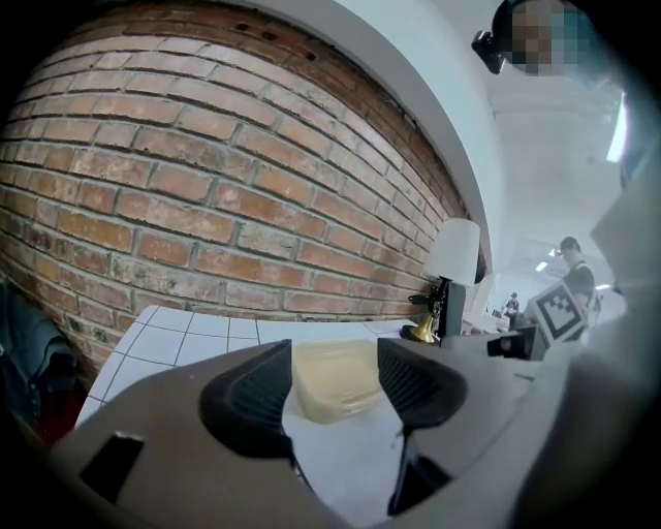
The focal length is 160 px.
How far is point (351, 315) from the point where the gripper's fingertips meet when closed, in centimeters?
37.6

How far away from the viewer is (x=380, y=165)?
0.382 meters

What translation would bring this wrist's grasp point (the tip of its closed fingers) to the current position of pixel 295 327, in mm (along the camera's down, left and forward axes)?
(83, 87, 212)

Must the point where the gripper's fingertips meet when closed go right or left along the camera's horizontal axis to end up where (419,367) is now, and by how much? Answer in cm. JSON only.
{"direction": "right", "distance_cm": 2.9}

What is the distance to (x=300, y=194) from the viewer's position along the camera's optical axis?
299 millimetres

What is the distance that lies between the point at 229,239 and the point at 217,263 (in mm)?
52

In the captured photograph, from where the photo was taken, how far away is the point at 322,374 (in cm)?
22.0

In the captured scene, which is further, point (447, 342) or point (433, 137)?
point (433, 137)

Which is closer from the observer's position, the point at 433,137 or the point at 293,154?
the point at 293,154

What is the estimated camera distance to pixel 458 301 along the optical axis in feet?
2.316

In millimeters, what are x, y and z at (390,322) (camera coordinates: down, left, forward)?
(207, -208, 514)

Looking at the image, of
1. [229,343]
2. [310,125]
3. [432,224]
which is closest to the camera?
[229,343]

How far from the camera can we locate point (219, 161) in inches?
8.18

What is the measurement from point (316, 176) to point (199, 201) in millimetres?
231

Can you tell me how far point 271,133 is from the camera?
236 millimetres

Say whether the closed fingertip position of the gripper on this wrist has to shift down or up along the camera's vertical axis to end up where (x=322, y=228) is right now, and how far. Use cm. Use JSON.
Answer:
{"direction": "up", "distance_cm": 13.4}

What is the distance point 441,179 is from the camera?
563mm

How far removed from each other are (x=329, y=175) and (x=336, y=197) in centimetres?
5.3

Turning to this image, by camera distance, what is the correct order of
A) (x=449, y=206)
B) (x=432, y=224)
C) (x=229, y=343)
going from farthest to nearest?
(x=449, y=206)
(x=432, y=224)
(x=229, y=343)

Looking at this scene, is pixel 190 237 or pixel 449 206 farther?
pixel 449 206

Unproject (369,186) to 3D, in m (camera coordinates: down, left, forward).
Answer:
(-0.206, -0.098, 0.381)

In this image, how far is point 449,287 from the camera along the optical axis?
58.3cm

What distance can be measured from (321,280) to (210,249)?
24.8 cm

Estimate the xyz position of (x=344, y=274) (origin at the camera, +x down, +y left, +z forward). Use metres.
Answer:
(0.026, -0.032, 0.410)

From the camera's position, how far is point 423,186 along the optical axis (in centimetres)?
50.6

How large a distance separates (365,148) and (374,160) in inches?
1.67

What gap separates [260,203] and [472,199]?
969 millimetres
